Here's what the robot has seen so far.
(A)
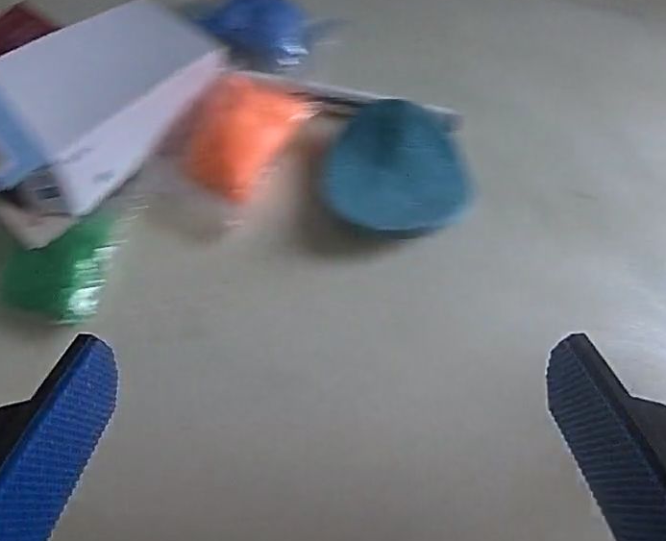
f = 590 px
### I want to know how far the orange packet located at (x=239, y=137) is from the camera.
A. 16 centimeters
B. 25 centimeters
B

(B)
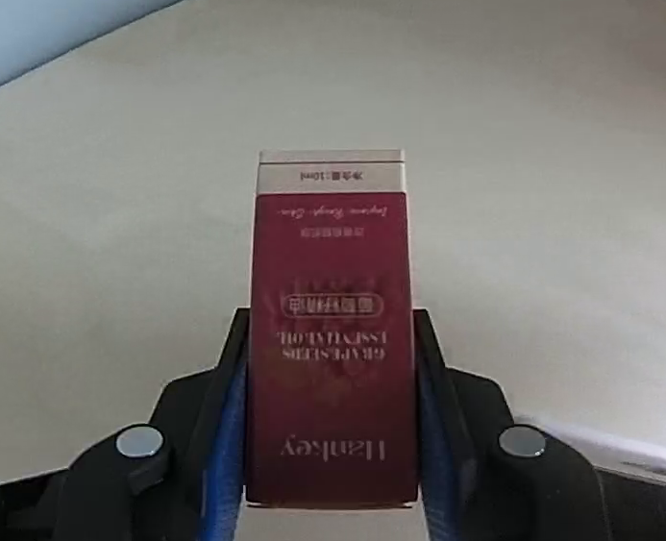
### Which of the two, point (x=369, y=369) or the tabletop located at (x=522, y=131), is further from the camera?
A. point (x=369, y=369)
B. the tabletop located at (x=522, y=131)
B

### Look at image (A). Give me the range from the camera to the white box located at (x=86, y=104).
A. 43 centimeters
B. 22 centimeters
B

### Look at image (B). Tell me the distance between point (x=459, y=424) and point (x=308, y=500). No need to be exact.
3 centimeters

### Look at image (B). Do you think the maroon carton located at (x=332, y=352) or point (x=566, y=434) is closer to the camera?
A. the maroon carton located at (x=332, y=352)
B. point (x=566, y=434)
A

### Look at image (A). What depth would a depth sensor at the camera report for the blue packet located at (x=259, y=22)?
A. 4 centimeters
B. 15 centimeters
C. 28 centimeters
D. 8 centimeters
C

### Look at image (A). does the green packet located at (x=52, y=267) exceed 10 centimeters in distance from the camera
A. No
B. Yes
B

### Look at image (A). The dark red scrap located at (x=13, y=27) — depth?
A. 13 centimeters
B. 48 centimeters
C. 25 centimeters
C

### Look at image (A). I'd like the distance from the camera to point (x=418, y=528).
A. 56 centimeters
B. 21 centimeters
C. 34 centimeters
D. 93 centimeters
B

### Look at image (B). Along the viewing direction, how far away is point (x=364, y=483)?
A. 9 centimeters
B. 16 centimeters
A

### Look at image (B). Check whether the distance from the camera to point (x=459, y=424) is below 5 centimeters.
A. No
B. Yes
A

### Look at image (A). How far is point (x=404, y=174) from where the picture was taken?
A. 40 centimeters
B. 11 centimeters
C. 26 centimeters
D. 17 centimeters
C

